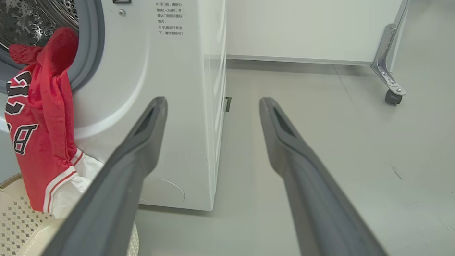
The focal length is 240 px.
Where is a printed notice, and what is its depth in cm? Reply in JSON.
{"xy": [168, 5], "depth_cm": 24.9}
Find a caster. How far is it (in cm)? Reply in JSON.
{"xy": [393, 98], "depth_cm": 76.7}
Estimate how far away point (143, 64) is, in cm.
30.1
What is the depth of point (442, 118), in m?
0.71
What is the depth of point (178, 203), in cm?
49.1
